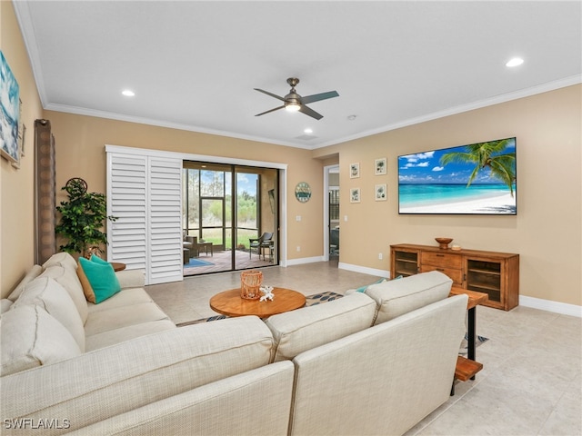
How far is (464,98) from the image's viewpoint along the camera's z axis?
4.21 meters

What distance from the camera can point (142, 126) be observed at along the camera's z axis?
512 cm

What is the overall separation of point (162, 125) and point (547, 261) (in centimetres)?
603

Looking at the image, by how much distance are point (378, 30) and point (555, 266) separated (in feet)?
11.4

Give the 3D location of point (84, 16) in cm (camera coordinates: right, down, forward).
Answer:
(-167, -163, 246)

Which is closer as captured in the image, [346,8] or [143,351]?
[143,351]

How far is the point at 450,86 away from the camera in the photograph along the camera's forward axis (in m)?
3.82

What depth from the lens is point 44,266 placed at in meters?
2.63

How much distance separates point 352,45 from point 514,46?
1.54 metres

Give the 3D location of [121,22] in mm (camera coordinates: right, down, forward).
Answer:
(-1409, -1628, 2525)

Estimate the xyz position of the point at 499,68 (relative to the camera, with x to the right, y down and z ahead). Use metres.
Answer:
(2.28, -1.63, 3.32)

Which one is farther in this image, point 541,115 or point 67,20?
point 541,115

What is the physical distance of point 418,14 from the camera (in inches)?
95.5

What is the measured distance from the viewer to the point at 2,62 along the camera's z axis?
70.1 inches

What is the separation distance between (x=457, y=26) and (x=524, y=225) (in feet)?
8.91

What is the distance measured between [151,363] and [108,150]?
4827 millimetres

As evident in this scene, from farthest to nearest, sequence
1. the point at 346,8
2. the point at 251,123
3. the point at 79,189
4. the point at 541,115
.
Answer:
the point at 251,123 → the point at 79,189 → the point at 541,115 → the point at 346,8

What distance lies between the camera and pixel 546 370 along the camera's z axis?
7.83 feet

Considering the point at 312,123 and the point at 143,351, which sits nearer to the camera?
the point at 143,351

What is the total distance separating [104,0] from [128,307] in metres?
2.37

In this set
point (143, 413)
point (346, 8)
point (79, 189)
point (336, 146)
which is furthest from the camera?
point (336, 146)

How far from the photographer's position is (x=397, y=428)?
5.18ft

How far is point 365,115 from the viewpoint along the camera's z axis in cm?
496
